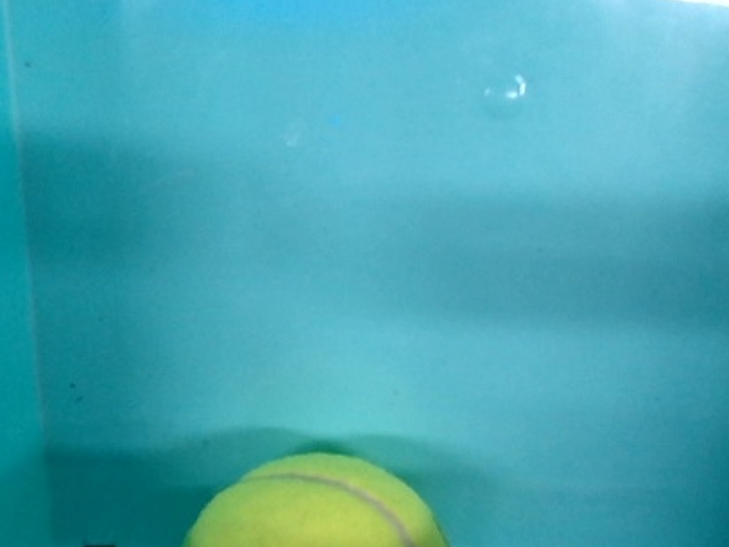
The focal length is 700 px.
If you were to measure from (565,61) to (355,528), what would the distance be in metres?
0.110

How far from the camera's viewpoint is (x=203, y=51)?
15.3 cm

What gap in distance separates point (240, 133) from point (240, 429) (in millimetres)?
73

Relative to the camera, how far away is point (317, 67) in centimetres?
15.4

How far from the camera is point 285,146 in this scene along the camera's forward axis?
158 mm

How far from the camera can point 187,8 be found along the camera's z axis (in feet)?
0.494

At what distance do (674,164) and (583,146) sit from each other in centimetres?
2.2

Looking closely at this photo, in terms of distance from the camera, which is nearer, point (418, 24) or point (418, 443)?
point (418, 24)

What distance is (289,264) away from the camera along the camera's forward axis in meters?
0.164

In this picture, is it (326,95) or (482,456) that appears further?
(482,456)

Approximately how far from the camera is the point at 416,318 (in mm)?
167

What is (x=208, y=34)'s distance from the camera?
15.2 centimetres

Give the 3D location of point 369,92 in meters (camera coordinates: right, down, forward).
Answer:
(0.001, -0.040, 0.155)

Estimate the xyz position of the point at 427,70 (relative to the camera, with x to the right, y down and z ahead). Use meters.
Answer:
(0.014, -0.044, 0.154)

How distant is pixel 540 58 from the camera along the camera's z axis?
15.4 centimetres

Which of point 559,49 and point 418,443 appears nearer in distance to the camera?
point 559,49

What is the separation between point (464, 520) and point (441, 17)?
0.408 ft

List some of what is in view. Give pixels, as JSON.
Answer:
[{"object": "blue bin", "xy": [369, 205]}]
